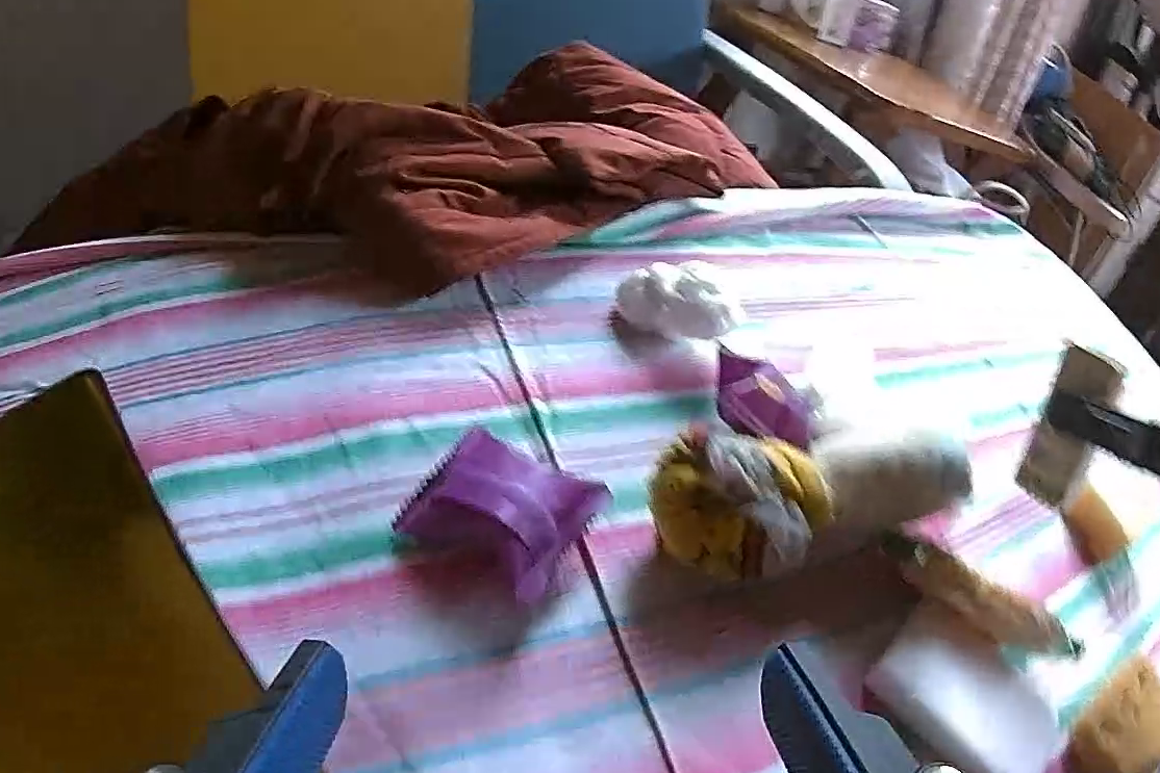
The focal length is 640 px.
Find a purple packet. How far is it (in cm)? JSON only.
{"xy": [501, 511], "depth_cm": 21.5}
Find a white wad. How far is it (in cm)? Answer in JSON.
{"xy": [678, 303], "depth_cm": 31.5}
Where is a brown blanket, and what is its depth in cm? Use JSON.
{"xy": [402, 162], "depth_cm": 30.7}
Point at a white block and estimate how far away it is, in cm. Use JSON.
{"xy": [964, 703], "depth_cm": 20.9}
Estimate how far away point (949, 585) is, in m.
0.23
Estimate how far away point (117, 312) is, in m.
0.29
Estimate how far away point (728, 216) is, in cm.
41.6
